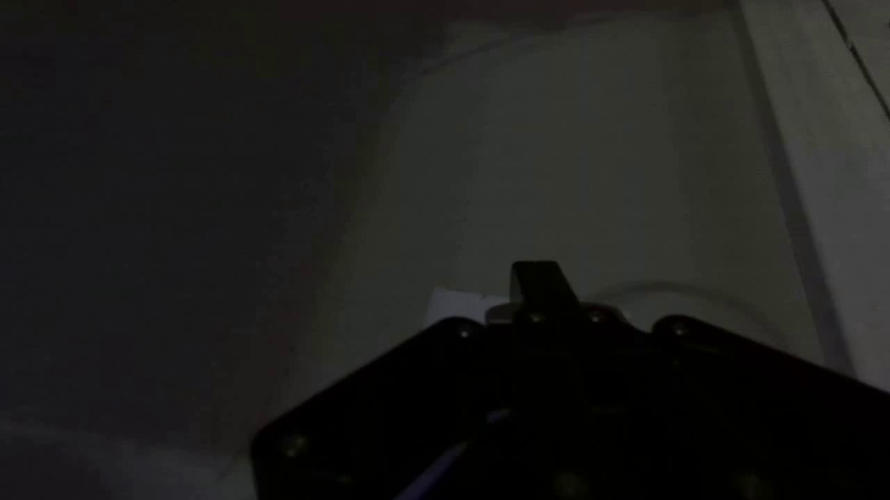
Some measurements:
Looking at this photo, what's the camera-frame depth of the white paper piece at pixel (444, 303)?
0.216 m

